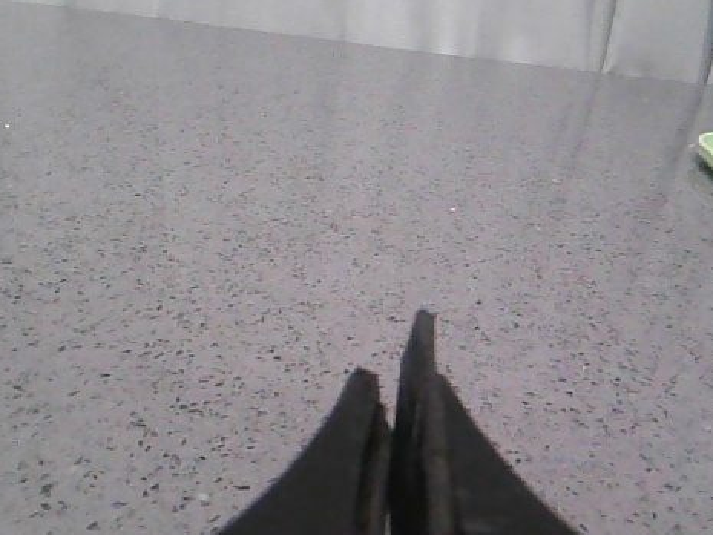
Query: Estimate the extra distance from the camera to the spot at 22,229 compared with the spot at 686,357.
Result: 0.046 m
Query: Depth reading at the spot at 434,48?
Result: 0.736 m
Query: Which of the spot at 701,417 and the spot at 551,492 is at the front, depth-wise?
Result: The spot at 551,492
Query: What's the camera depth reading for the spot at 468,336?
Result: 0.278 m
